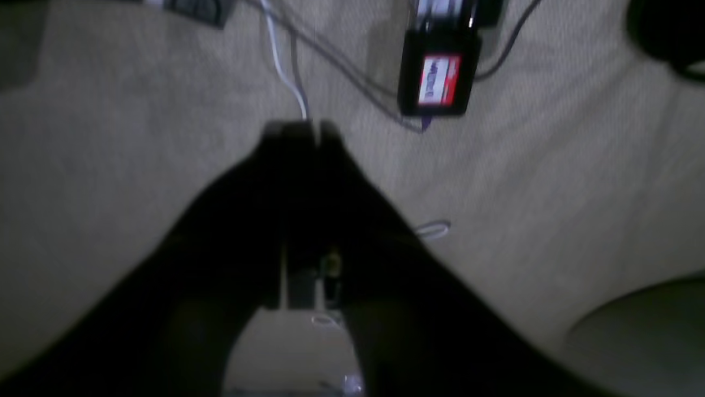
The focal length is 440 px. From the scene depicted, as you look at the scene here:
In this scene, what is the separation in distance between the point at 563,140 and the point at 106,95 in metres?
0.672

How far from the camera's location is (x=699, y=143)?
2.343ft

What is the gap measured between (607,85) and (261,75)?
1.550 feet

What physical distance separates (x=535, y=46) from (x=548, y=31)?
23mm

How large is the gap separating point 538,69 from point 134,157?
1.959 ft

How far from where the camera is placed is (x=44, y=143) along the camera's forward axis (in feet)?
2.031

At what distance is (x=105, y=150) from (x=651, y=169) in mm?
851

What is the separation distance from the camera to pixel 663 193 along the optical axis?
0.782 meters

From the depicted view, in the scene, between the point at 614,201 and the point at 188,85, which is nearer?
the point at 188,85

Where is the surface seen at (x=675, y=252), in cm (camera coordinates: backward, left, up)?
(-88.5, -58.2, -9.6)

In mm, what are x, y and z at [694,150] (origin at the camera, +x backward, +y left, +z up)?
(-723, -509, 75)

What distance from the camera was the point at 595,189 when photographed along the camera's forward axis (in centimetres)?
77.3

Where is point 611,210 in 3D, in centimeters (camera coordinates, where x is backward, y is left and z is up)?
(-80.6, -43.2, -1.8)

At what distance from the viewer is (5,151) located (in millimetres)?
624

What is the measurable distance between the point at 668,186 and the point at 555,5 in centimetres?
39.8

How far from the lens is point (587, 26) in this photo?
0.583 m

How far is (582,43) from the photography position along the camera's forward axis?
1.961 feet

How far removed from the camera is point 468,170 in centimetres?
73.8

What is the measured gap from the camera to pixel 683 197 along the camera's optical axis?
789 mm

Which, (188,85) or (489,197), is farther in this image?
(489,197)
